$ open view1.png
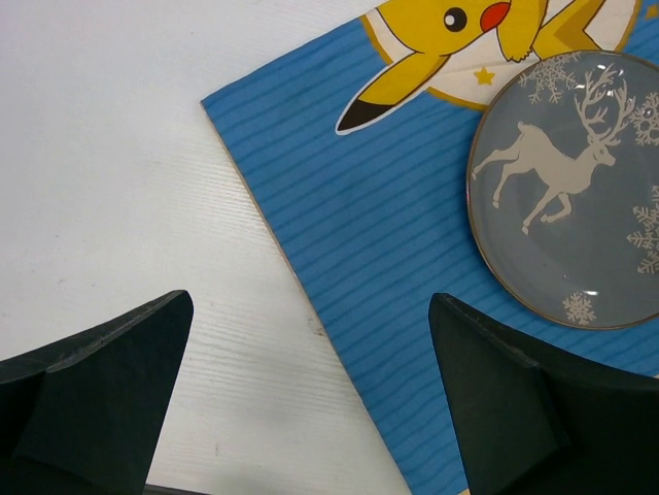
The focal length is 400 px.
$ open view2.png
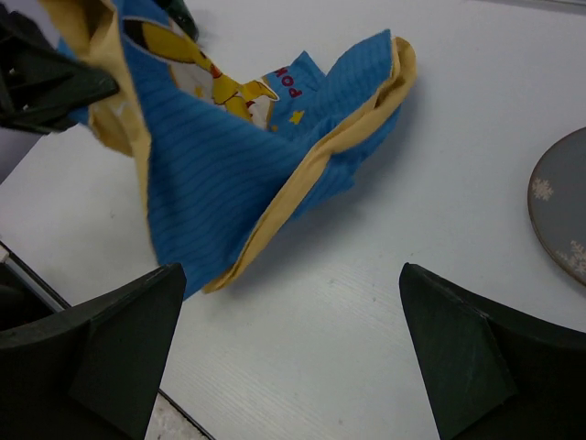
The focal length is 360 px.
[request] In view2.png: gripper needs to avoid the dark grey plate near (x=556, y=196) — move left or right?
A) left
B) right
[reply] A
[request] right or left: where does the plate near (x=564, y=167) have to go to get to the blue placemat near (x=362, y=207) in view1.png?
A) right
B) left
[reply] B
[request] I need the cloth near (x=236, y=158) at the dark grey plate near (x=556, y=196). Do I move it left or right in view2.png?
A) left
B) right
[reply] B
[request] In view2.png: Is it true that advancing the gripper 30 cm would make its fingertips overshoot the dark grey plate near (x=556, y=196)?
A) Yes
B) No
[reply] A
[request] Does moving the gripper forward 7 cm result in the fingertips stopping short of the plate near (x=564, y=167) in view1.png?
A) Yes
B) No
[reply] A
